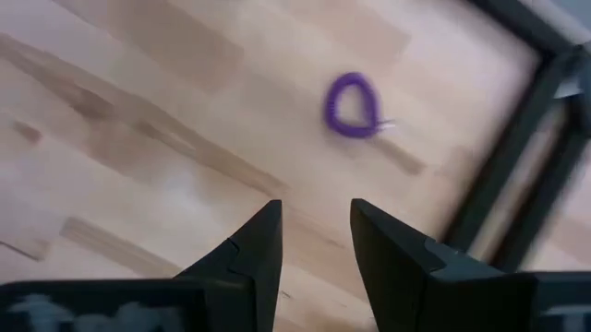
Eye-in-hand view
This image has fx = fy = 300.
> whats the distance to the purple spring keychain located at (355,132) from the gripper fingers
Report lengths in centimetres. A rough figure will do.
15
